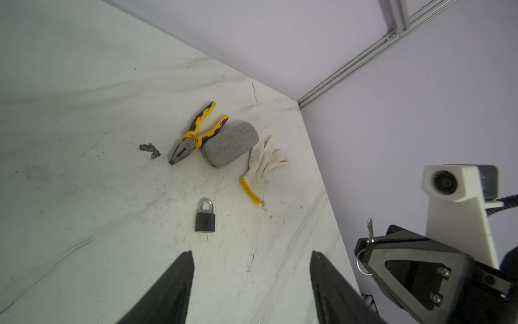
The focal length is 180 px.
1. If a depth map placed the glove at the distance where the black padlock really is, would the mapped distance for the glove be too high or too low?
too low
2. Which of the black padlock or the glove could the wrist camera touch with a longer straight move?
the glove
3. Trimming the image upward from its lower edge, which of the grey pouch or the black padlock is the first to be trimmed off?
the black padlock
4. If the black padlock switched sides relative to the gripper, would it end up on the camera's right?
yes
